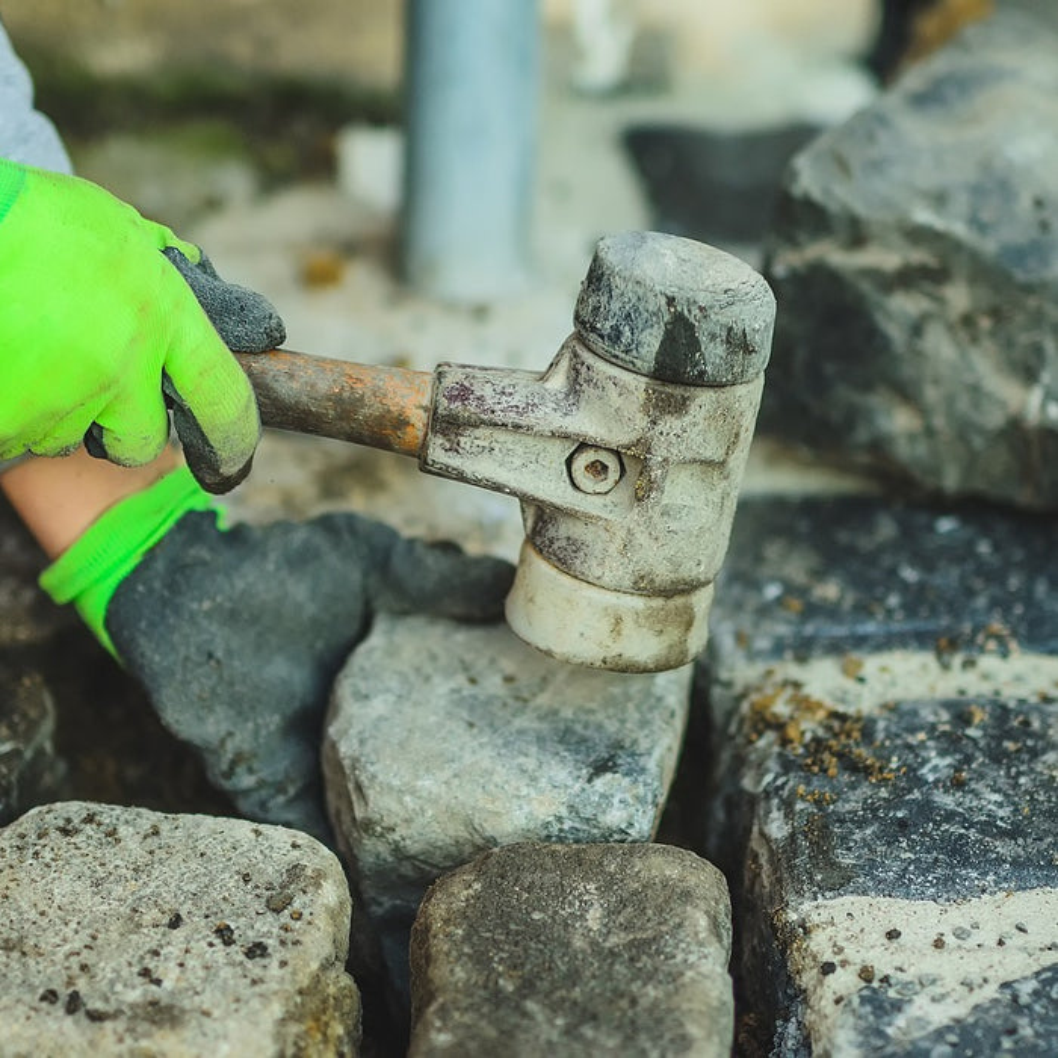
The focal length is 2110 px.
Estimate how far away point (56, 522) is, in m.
0.69
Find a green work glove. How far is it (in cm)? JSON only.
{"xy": [254, 624], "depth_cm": 68.5}
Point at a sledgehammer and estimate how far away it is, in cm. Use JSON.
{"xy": [584, 445], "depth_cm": 61.8}
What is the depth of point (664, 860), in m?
0.60
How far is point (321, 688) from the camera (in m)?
0.69
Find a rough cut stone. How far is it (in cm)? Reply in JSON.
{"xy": [484, 756], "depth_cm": 64.3}
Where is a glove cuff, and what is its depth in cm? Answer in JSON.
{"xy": [120, 546], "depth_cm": 68.4}
